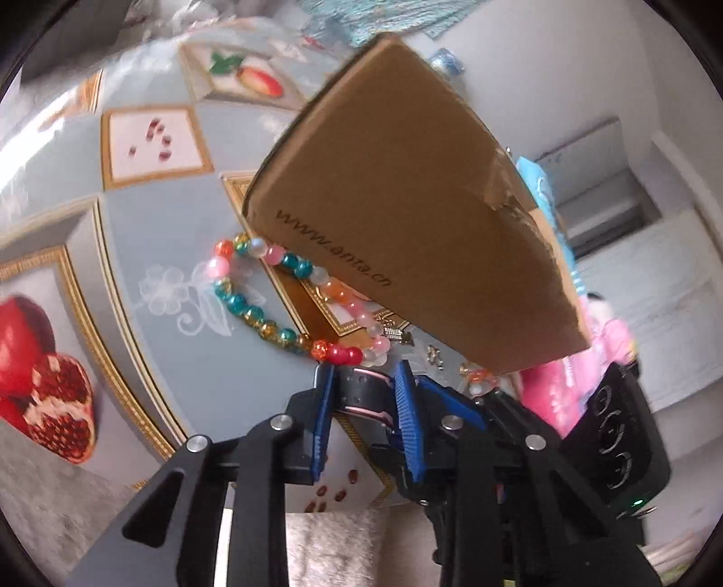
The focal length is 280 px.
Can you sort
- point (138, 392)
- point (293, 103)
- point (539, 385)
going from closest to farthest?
point (138, 392) < point (293, 103) < point (539, 385)

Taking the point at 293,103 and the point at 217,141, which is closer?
the point at 217,141

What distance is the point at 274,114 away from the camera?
0.20 metres

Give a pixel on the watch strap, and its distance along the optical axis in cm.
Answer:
[361,388], 11.4 cm

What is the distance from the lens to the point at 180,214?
12.2 cm

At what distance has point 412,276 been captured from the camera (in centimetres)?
17.5

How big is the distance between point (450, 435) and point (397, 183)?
0.11 meters

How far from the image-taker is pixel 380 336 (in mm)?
190

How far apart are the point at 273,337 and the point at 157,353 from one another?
0.193 ft

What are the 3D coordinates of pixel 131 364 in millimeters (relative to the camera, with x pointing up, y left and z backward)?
(-25, 98, -86)

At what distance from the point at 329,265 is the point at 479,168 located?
106 mm

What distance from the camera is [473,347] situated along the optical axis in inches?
9.60

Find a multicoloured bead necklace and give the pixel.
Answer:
(253, 297)

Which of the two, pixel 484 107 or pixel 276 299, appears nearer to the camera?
pixel 276 299

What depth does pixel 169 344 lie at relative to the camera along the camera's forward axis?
10.1 cm

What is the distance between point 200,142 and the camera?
14.0 cm

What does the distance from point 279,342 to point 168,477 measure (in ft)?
0.30

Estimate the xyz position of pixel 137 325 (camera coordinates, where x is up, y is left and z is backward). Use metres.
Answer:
(-0.009, 0.098, -0.093)

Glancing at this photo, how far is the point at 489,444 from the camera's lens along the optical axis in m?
0.07

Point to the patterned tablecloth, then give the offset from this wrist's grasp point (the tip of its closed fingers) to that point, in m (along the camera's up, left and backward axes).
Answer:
[149, 235], offset (0.069, 0.106, 0.024)

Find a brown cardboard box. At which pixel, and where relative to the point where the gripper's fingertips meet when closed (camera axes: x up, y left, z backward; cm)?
[406, 216], offset (8.0, -2.3, -0.6)
